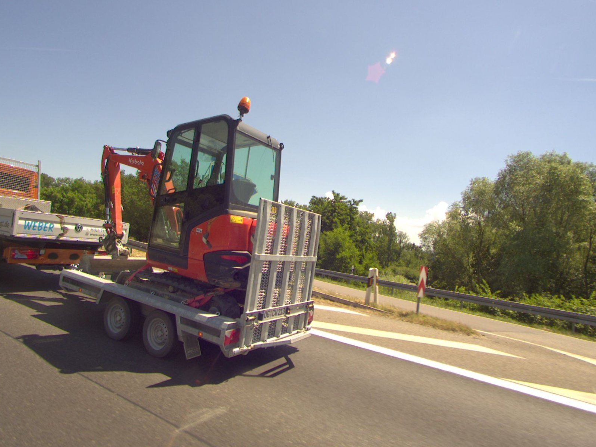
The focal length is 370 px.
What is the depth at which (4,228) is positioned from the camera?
5.77m

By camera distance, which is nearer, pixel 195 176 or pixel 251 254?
pixel 251 254

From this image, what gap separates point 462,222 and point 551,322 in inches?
811

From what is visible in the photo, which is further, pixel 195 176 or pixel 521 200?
pixel 521 200

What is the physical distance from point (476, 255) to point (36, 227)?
3990cm

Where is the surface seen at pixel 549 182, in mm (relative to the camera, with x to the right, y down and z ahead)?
(19593, -3052, 29641)

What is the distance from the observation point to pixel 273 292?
143 inches

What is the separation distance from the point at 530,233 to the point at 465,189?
1251 centimetres

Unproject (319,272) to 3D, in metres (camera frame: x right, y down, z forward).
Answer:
(0.20, 0.46, 3.53)

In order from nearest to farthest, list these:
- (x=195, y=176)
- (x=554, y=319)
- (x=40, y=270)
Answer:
(x=195, y=176) → (x=40, y=270) → (x=554, y=319)

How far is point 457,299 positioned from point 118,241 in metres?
14.5

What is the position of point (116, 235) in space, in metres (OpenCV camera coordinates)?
(-3.01, 0.19, 5.94)

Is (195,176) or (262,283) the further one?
(195,176)

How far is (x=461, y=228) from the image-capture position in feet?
111

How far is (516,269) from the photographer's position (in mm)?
29382

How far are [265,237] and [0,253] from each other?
5085mm

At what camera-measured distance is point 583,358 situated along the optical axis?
7652 millimetres

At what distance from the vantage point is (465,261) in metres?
35.9

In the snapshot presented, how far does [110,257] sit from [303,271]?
4.82 m

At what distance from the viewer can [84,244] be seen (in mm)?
5512

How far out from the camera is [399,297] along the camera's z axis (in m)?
18.3

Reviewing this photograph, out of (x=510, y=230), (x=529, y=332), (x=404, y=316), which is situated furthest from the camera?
(x=510, y=230)

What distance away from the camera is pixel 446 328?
8.13 metres
